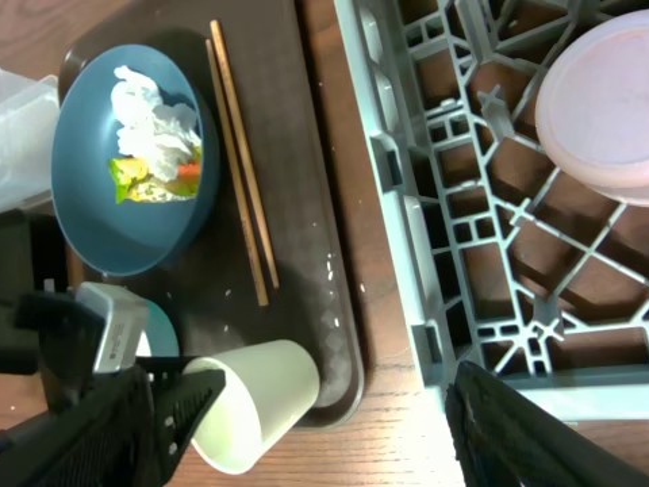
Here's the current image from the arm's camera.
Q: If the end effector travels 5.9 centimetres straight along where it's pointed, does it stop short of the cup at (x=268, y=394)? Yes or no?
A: Yes.
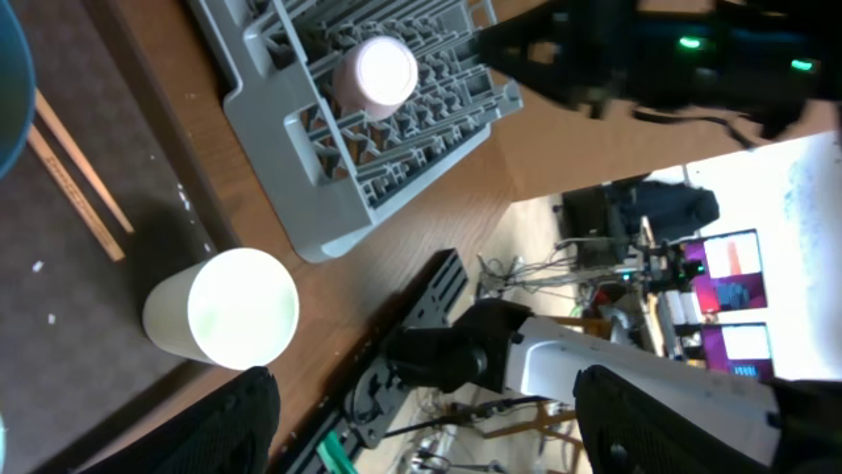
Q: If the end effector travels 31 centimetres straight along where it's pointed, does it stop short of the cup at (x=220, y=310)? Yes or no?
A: No.
